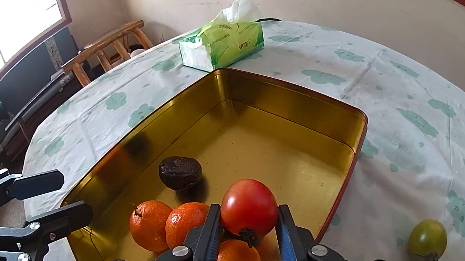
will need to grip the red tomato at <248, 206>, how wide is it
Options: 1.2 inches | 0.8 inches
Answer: 1.2 inches
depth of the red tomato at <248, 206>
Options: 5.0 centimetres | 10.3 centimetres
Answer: 10.3 centimetres
